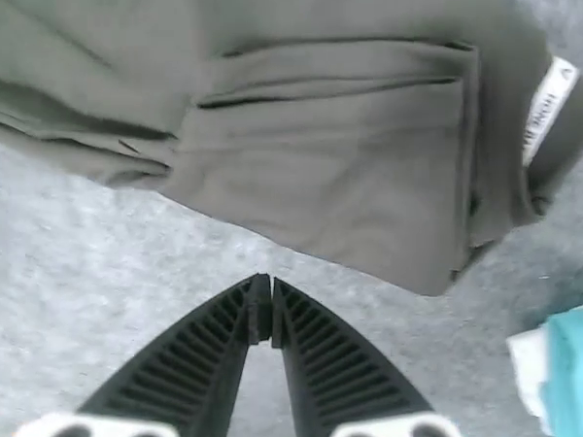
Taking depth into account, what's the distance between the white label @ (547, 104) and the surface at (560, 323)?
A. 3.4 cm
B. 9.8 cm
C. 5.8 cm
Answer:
B
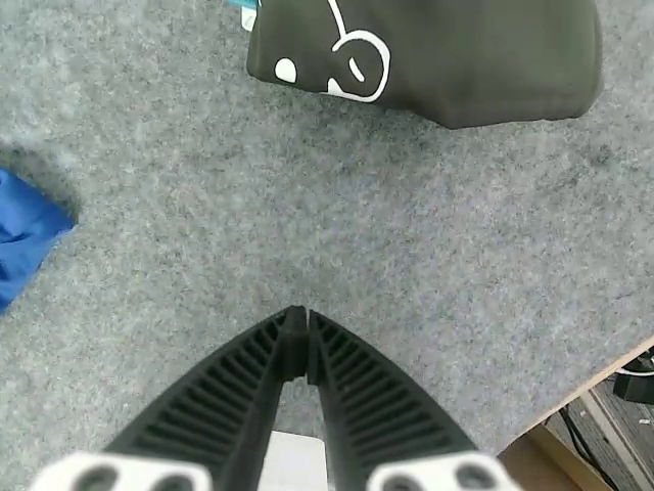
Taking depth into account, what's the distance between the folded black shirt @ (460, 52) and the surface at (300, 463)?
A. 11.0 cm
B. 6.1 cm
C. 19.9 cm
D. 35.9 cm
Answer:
C
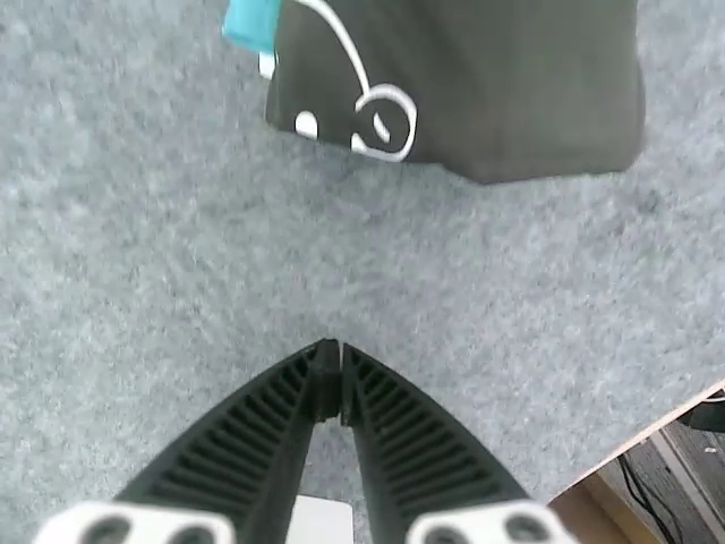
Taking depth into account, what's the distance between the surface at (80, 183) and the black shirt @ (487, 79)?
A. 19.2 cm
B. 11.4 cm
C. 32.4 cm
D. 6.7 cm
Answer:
A
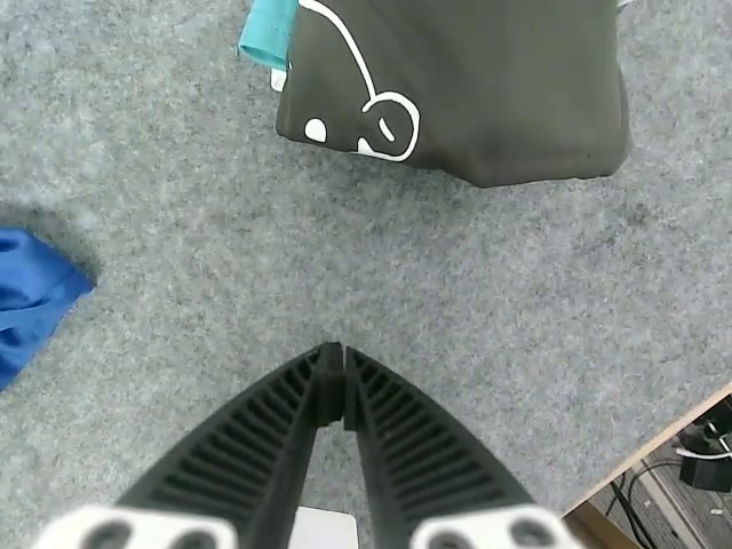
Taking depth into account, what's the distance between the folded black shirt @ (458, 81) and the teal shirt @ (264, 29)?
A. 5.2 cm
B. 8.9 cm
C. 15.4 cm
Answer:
B
